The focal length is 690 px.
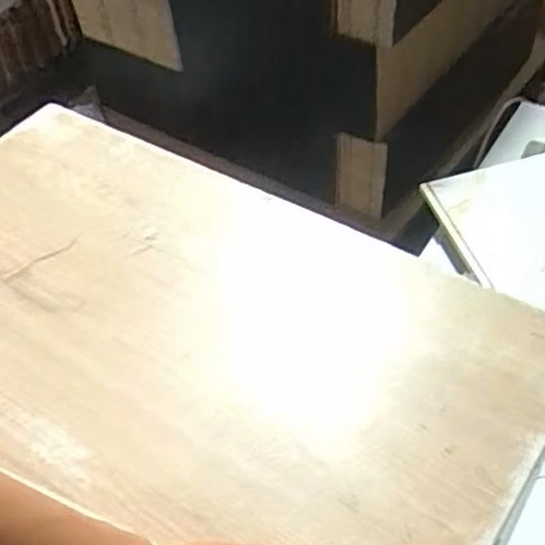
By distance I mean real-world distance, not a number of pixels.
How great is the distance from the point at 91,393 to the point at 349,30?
1278 millimetres

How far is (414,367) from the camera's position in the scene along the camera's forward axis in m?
0.549

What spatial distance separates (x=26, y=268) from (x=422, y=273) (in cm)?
37.2

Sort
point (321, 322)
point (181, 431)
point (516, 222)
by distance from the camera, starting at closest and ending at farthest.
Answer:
point (181, 431) → point (321, 322) → point (516, 222)

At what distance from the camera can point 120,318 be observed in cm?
61.4

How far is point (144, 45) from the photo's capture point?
6.346ft

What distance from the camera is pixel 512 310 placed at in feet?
1.878

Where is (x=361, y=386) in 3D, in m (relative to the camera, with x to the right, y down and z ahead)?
(0.072, 0.093, 0.545)

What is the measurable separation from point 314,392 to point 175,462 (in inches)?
4.82

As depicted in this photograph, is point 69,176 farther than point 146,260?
Yes

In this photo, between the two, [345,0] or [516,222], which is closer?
[516,222]

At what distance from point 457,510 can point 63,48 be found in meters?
1.997

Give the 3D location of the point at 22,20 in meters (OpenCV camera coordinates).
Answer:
(-0.712, -0.712, 2.093)

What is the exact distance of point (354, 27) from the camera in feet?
5.328

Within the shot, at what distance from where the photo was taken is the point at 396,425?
0.512 m

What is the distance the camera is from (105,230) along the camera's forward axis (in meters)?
0.695

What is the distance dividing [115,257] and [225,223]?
109 millimetres

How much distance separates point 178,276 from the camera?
64.1 centimetres

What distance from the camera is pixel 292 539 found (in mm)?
461

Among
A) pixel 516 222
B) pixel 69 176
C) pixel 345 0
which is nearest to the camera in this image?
pixel 69 176

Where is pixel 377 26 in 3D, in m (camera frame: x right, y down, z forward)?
(0.246, -0.563, 1.649)

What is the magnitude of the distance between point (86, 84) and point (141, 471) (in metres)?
1.824

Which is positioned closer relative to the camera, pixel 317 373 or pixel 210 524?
pixel 210 524
